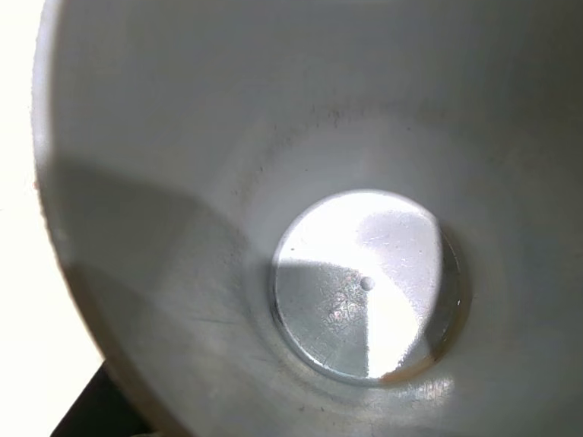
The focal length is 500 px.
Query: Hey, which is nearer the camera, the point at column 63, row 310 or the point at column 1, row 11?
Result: point at column 63, row 310
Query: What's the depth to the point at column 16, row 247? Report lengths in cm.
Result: 15.9
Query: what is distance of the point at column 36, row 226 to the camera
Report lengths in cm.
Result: 16.0
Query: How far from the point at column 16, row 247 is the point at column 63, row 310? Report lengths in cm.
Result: 2.6
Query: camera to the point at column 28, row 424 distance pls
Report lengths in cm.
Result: 14.2
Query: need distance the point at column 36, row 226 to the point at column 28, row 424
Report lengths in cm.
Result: 5.8
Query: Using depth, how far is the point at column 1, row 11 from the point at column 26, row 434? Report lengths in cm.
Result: 14.4
